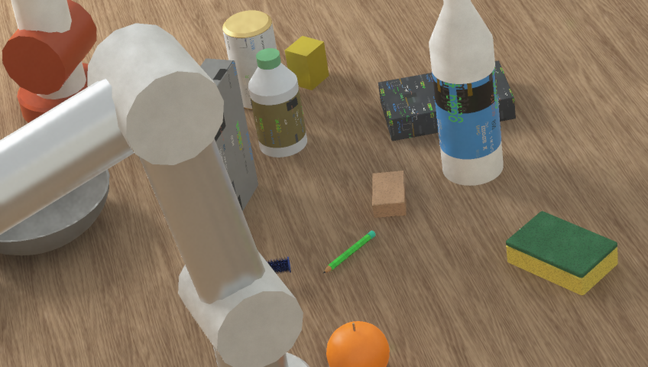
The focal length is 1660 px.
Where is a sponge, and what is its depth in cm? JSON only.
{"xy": [562, 252], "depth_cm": 187.4}
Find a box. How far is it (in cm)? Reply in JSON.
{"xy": [389, 194], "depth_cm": 202.3}
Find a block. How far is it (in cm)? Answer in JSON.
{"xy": [307, 62], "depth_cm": 224.4}
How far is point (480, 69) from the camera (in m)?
1.956
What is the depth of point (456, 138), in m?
2.013
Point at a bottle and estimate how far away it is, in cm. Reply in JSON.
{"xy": [277, 106], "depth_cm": 210.6}
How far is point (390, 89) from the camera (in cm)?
218.6
